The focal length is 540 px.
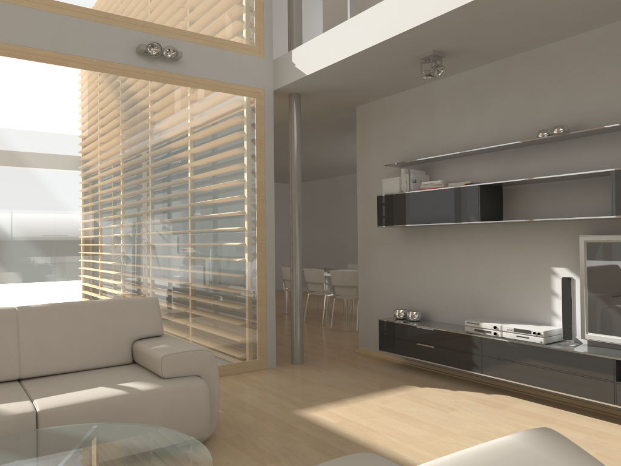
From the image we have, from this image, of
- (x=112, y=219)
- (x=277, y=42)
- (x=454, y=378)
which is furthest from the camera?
(x=277, y=42)

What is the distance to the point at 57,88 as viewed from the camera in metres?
4.15

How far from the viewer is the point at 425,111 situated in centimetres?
512

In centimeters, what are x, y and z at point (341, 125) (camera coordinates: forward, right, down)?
(692, 40, -138)

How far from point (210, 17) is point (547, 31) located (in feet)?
9.40

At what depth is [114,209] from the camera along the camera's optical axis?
14.4 feet

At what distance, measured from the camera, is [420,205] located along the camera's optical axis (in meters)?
4.77

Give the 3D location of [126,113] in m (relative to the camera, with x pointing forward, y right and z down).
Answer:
(4.45, -1.52, -0.99)

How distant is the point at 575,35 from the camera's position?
393 centimetres

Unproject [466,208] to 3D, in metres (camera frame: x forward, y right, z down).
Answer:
(4.36, 1.26, -0.20)

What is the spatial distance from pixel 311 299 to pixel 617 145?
26.7 feet

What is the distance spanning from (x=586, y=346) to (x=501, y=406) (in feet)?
2.42

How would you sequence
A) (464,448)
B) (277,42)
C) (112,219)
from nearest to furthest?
(464,448) → (112,219) → (277,42)

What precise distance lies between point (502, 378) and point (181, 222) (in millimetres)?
2919

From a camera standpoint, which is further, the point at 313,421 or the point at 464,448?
the point at 313,421

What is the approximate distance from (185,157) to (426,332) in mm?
2611

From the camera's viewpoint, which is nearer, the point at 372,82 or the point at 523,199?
the point at 523,199

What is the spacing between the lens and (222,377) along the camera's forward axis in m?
4.85

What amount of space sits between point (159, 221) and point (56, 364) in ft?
5.39

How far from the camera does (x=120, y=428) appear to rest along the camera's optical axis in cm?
248

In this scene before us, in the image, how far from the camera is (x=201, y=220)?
4.82 metres

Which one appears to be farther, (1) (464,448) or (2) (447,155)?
(2) (447,155)

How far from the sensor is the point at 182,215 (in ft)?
15.5
